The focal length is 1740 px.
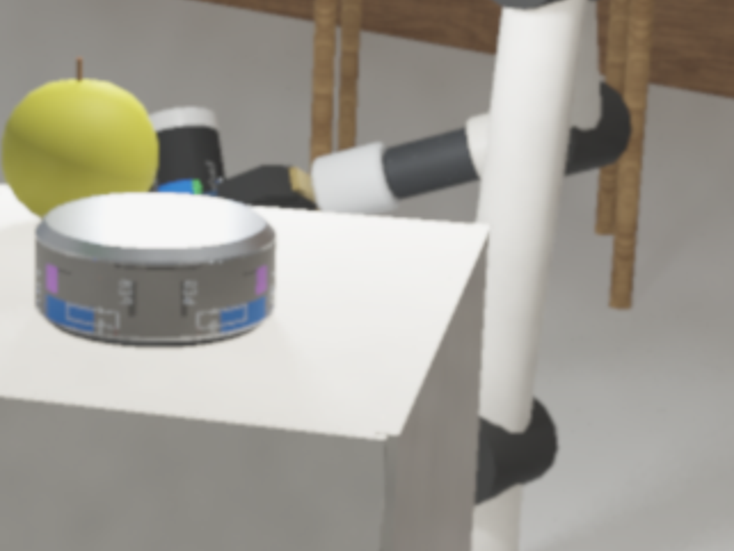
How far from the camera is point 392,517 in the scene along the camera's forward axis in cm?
51.6

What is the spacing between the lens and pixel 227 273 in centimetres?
57.5

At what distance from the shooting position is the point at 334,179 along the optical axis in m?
1.402

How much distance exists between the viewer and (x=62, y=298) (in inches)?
22.70

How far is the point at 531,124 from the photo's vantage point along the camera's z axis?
1.200 m

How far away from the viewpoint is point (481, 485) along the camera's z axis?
1265 millimetres
